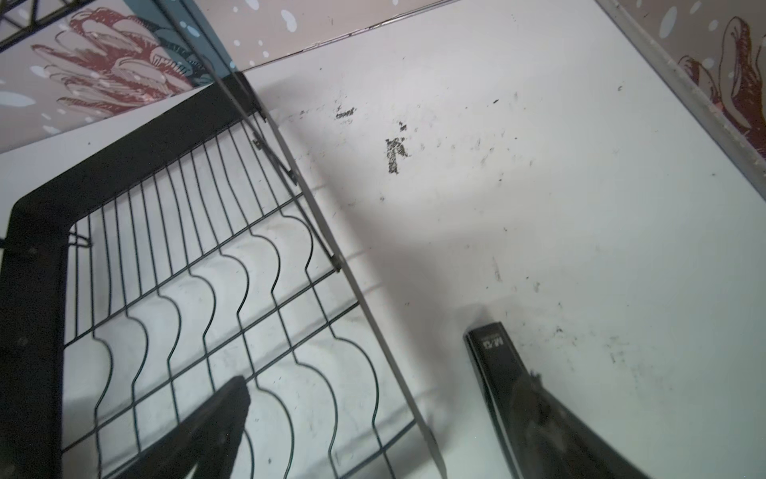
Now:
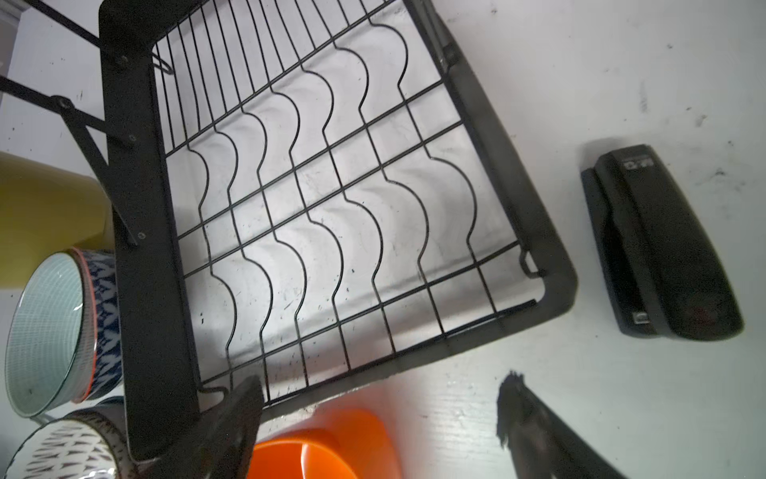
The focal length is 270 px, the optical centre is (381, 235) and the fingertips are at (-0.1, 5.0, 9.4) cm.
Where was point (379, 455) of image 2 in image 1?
out of view
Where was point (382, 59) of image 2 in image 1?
[292, 246]
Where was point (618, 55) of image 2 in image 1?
[474, 235]
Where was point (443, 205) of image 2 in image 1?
[350, 387]
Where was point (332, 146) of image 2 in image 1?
[245, 329]
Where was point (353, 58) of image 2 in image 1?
[266, 245]
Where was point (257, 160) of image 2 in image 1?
[169, 346]
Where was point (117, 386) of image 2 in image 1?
out of view
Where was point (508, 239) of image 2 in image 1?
[407, 418]
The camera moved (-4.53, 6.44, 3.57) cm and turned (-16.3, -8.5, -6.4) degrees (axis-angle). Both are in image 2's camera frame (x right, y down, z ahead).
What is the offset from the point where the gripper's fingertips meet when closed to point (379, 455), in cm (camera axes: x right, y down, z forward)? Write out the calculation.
In image 1: out of view, so can't triangulate
Depth ≈ 17.1 cm
Right of the camera ≈ -0.1 cm
Down from the camera ≈ 13.0 cm
Offset = (right, down, depth) − fingertips = (-0.1, 13.0, 17.1) − (-0.1, 5.0, 9.4) = (0.0, 8.0, 7.7) cm
Between the fingers? no
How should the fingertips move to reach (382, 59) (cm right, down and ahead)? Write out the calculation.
In image 1: (292, 246)
Lens distortion: small, but non-square pixels can throw off triangulation
Depth ≈ 22.8 cm
Right of the camera ≈ 0.1 cm
Down from the camera ≈ -13.9 cm
Offset = (right, down, depth) − fingertips = (0.1, -13.9, 22.8) − (-0.1, 5.0, 9.4) = (0.2, -18.9, 13.4) cm
Between the fingers? no
